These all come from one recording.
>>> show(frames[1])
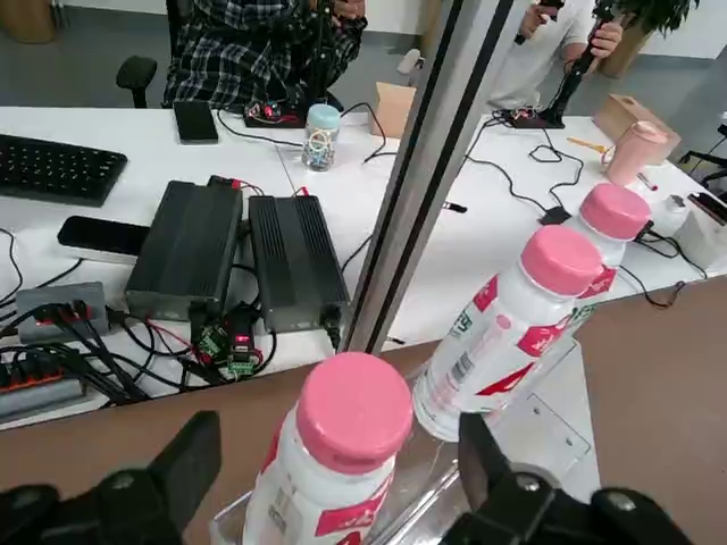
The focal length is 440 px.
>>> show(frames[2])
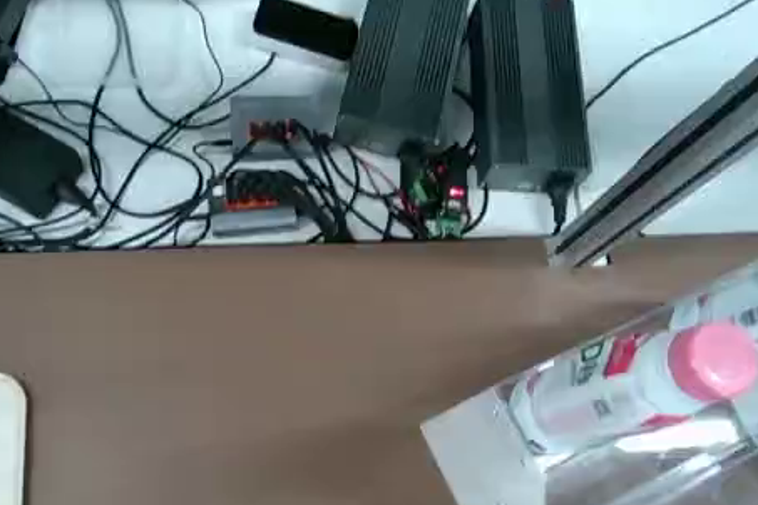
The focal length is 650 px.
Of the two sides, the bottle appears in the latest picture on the right.
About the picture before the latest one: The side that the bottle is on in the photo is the right.
